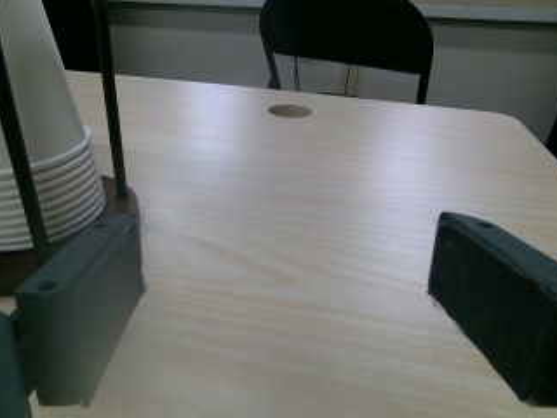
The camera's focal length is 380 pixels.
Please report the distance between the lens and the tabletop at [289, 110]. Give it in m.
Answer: 0.431
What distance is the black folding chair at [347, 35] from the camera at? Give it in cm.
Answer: 90.6
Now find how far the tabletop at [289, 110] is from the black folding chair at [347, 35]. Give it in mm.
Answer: 581
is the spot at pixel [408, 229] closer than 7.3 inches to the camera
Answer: nope
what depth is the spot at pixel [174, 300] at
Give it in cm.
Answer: 17.7
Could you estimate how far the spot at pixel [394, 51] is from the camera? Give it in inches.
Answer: 34.7
